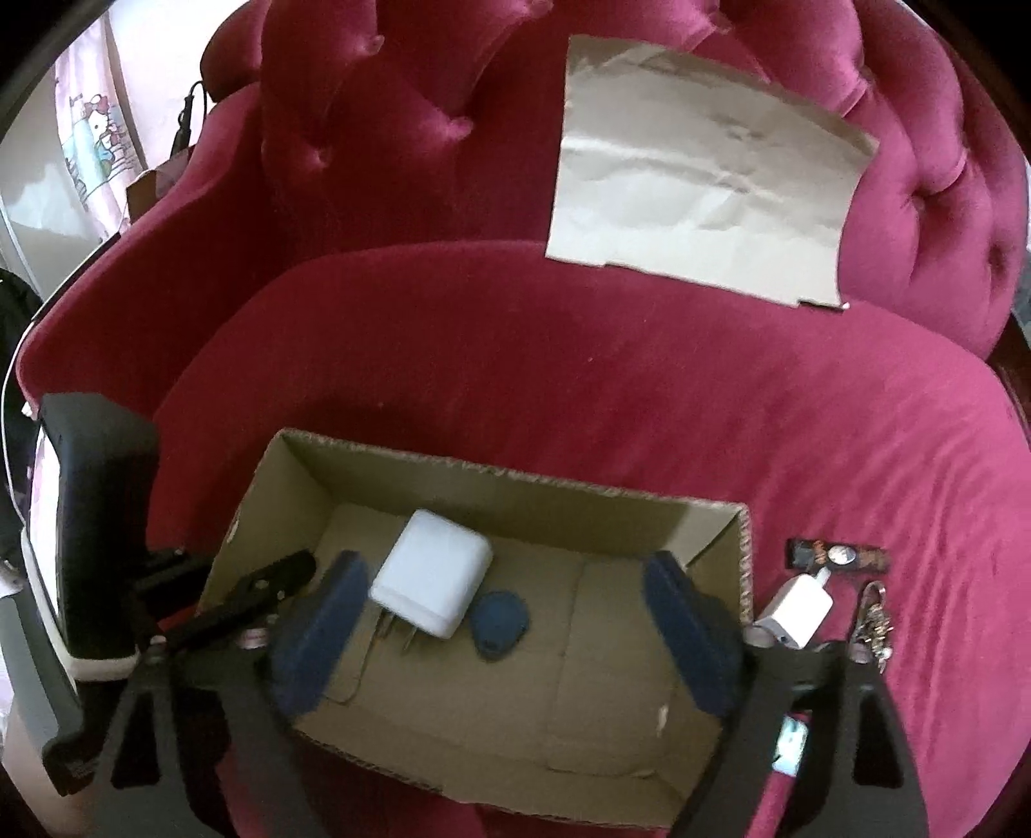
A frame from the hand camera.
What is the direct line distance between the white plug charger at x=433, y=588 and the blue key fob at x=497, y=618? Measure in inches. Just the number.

1.4

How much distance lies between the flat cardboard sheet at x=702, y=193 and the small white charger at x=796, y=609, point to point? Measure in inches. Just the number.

13.8

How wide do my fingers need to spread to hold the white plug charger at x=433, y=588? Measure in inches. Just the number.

1.7

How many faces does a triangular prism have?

A triangular prism has five faces.

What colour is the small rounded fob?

Dark blue

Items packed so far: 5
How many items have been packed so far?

So far, 5 items have been packed.

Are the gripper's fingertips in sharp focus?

No, the fingertips look blurry.

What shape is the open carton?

The open carton is rectangular.

